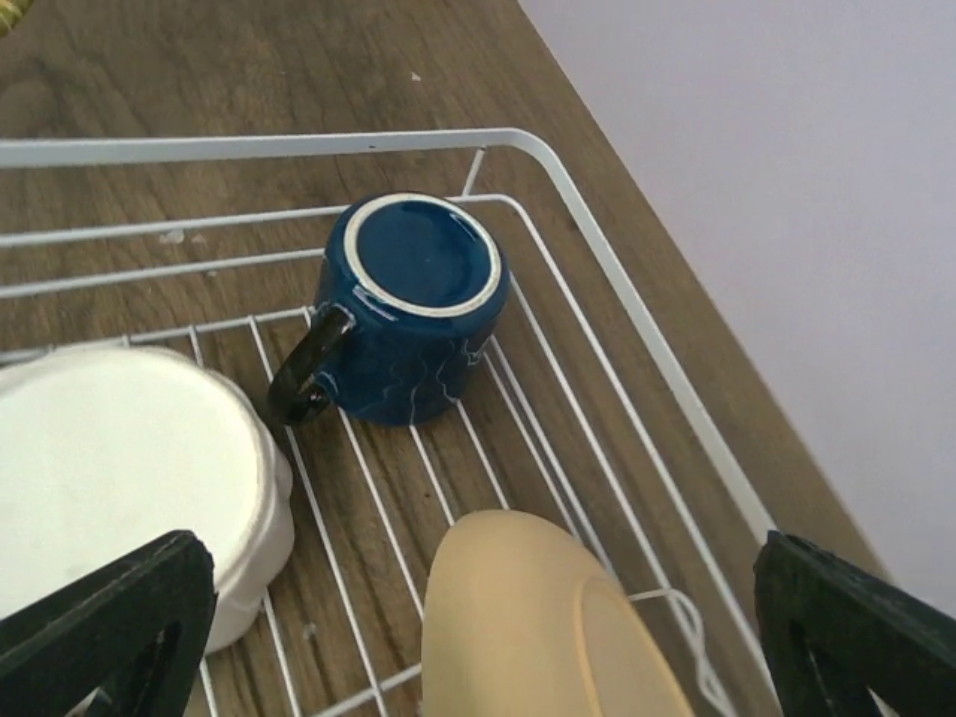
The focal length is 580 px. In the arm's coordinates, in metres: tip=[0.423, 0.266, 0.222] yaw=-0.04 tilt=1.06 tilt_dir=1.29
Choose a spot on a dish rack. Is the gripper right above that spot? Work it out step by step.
Dish rack: at (45, 153)
Spot straight below the gripper: (306, 666)
Offset right in the image ≈ -0.130 m
Offset up in the image ≈ 0.144 m
Image right, in the arm's axes = (cos(yaw), sin(yaw)) = (cos(-0.04), sin(-0.04)) = (0.999, -0.040)
Image up, in the arm's axes = (-sin(yaw), cos(yaw)) = (0.040, 0.999)
Move = offset right × image right + offset up × image up = -0.130 × (0.999, -0.040) + 0.144 × (0.040, 0.999) = (-0.124, 0.149) m
Goal = tip + move = (0.423, 0.266) + (-0.124, 0.149) = (0.299, 0.415) m
Length of the move = √((-0.124)² + 0.149²) = 0.194 m
Lined up (within 0.02 m)? 0.194 ≥ 0.02, so no
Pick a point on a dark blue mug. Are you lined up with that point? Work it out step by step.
Dark blue mug: at (416, 277)
Spot straight below the gripper: (306, 666)
Offset right in the image ≈ 0.008 m
Offset up in the image ≈ 0.141 m
Image right, in the arm's axes = (cos(yaw), sin(yaw)) = (cos(-0.04), sin(-0.04)) = (0.999, -0.040)
Image up, in the arm's axes = (-sin(yaw), cos(yaw)) = (0.040, 0.999)
Move = offset right × image right + offset up × image up = 0.008 × (0.999, -0.040) + 0.141 × (0.040, 0.999) = (0.014, 0.141) m
Goal = tip + move = (0.423, 0.266) + (0.014, 0.141) = (0.437, 0.407) m
Length of the move = √(0.014² + 0.141²) = 0.142 m
Lined up (within 0.02 m)? 0.142 ≥ 0.02, so no
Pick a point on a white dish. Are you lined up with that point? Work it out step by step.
White dish: at (130, 447)
Spot straight below the gripper: (306, 666)
Offset right in the image ≈ -0.084 m
Offset up in the image ≈ 0.064 m
Image right, in the arm's axes = (cos(yaw), sin(yaw)) = (cos(-0.04), sin(-0.04)) = (0.999, -0.040)
Image up, in the arm's axes = (-sin(yaw), cos(yaw)) = (0.040, 0.999)
Move = offset right × image right + offset up × image up = -0.084 × (0.999, -0.040) + 0.064 × (0.040, 0.999) = (-0.081, 0.067) m
Goal = tip + move = (0.423, 0.266) + (-0.081, 0.067) = (0.342, 0.333) m
Length of the move = √((-0.081)² + 0.067²) = 0.105 m
Lined up (within 0.02 m)? 0.105 ≥ 0.02, so no
